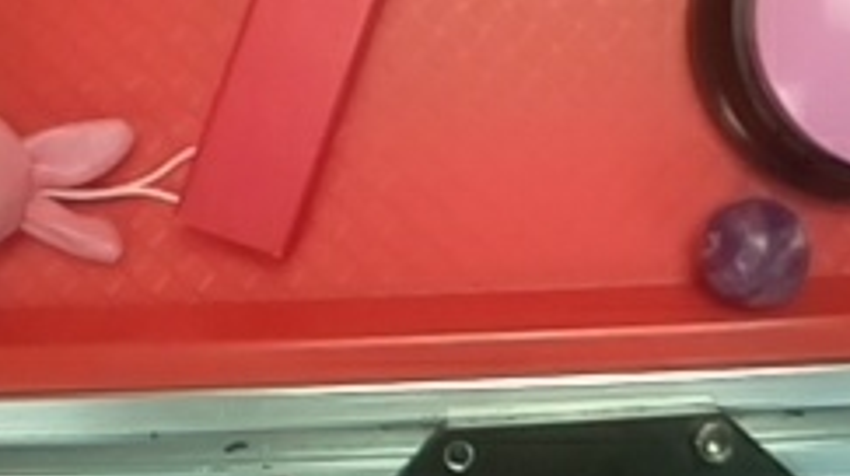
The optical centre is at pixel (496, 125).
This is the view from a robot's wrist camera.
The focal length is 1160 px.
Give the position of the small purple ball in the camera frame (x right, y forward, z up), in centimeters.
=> [6.1, 26.8, -2.6]
